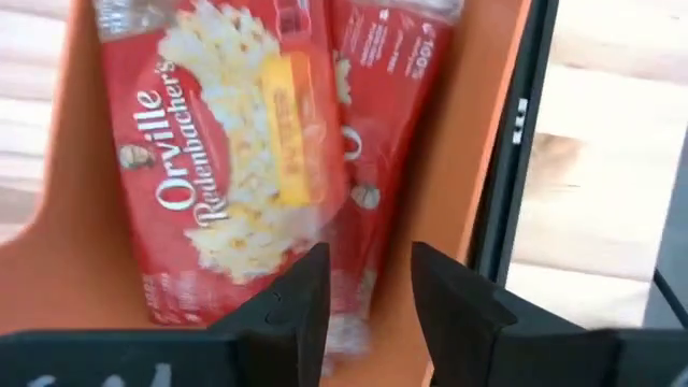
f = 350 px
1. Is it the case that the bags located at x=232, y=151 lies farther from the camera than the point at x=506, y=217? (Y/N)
N
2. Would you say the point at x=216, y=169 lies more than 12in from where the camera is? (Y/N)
N
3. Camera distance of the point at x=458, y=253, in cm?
11.8cm
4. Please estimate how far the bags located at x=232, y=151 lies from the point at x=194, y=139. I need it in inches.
0.7in
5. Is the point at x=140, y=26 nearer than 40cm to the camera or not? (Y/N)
Y
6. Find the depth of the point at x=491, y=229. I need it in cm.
22.6cm
